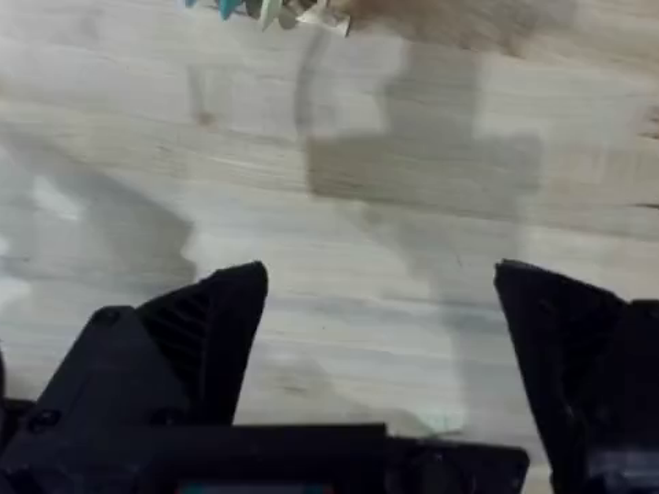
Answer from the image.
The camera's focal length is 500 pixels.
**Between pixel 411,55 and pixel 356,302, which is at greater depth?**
pixel 356,302

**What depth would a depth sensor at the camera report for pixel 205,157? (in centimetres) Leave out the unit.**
43.2

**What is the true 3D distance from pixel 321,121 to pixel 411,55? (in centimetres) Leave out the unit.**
8.9

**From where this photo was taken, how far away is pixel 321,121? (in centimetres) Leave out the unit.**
41.7

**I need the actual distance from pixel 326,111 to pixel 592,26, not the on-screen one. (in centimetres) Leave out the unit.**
22.4

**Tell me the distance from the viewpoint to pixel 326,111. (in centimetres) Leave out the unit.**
41.4

